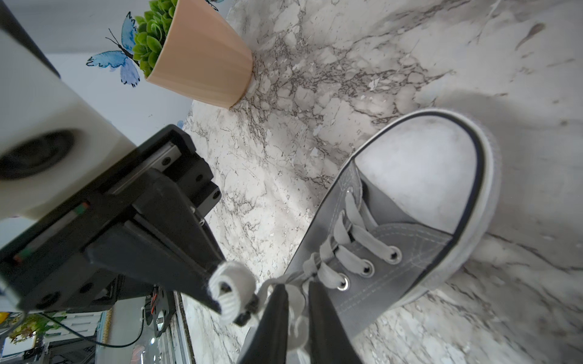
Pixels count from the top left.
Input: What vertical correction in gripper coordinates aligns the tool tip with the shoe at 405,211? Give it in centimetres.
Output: The gripper's vertical error to the shoe at 405,211, expressed in its own frame, is 2.6 cm up.
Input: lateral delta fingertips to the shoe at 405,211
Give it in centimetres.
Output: 5.9 cm right to line up with the shoe at 405,211.
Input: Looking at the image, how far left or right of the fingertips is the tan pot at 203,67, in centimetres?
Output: 12.7 cm left, approximately.
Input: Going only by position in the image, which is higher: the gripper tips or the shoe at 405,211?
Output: The shoe at 405,211 is higher in the image.
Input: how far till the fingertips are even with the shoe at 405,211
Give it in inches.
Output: Looks like 1.1 in.
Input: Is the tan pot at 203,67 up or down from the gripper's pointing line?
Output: In the gripper frame, the vertical direction toward the tan pot at 203,67 is up.
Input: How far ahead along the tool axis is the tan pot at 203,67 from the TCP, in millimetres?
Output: Still 255 mm.
